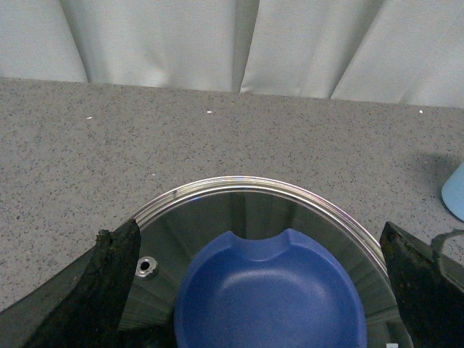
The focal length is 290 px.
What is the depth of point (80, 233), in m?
0.241
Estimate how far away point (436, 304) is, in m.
0.076
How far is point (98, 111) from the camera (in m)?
0.334
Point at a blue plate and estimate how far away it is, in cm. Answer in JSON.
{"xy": [278, 291], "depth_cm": 9.5}
